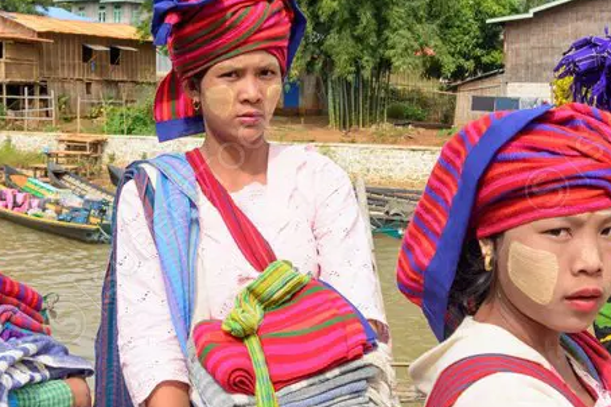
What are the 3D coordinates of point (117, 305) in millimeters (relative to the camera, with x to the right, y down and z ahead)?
(-404, 219, 2002)

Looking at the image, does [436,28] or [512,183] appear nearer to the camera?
[512,183]

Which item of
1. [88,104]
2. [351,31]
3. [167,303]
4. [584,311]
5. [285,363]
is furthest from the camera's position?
[88,104]

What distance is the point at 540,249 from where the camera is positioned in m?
1.41

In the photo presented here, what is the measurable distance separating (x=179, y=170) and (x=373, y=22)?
78.2 feet

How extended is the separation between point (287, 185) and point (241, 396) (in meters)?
0.62

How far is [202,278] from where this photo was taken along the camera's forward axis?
2009mm

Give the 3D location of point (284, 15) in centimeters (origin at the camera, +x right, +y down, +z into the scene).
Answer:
(-5, -43, 216)

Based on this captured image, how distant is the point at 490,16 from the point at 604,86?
1064 inches

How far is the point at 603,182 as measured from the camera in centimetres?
140

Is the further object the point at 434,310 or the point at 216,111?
the point at 216,111

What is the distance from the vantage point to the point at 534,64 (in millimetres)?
25450

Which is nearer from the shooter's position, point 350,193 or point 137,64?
point 350,193

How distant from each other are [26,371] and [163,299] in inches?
13.2

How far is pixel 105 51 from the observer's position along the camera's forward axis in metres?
31.4

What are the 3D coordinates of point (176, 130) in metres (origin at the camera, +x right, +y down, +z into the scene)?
(-0.31, -0.18, 2.27)

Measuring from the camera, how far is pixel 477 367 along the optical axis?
1326mm

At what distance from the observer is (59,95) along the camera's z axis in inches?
1214

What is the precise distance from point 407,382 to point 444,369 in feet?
11.3

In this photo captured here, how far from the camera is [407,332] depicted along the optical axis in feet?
40.6

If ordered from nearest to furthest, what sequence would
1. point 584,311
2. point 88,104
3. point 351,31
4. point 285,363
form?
point 584,311
point 285,363
point 351,31
point 88,104

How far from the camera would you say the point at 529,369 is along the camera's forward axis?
1.33 m

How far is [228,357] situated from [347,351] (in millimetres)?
217
